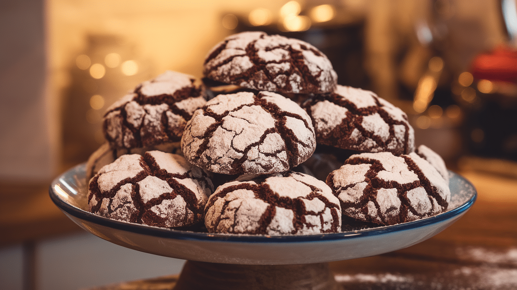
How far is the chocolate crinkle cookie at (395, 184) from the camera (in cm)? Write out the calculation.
Endpoints: (325, 181), (448, 181)
Real span ≈ 6.0 cm
Span in pixels = 448 - 325 = 123 px
Focal length ≈ 1130 px
Depth = focal length · real span / span in pixels = 1130 · 6.0 / 123 = 55.1 cm
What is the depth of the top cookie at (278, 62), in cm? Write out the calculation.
Endpoints: (209, 52), (337, 79)
Real span ≈ 6.8 cm
Span in pixels = √((337 - 209)² + (79 - 52)²) = 131 px
Depth = focal length · real span / span in pixels = 1130 · 6.8 / 131 = 58.7 cm
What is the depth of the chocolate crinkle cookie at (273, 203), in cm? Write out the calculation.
Endpoints: (205, 205), (340, 204)
Real span ≈ 6.2 cm
Span in pixels = √((340 - 205)² + (205 - 204)²) = 135 px
Depth = focal length · real span / span in pixels = 1130 · 6.2 / 135 = 51.9 cm
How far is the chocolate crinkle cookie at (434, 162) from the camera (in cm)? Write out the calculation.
Endpoints: (418, 147), (449, 178)
Real span ≈ 2.3 cm
Span in pixels = √((449 - 418)² + (178 - 147)²) = 44 px
Depth = focal length · real span / span in pixels = 1130 · 2.3 / 44 = 59.1 cm
